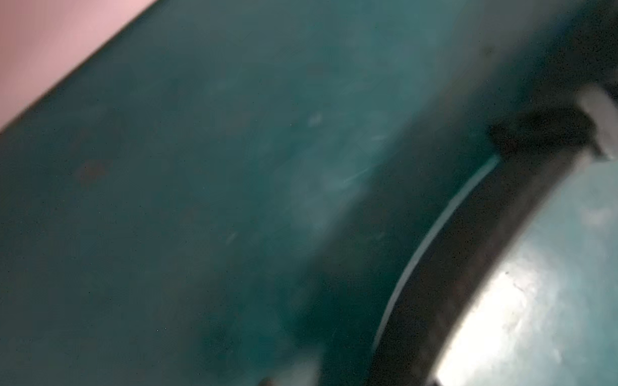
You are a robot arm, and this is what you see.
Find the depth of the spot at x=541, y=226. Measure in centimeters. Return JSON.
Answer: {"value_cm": 11.2}
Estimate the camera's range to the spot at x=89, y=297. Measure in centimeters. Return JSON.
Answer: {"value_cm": 10.2}
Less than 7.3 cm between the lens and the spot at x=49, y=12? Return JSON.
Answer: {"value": false}
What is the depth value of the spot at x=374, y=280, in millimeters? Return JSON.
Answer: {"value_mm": 108}
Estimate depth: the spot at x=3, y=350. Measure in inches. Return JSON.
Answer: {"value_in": 4.0}
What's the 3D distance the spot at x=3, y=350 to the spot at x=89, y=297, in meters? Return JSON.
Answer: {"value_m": 0.026}
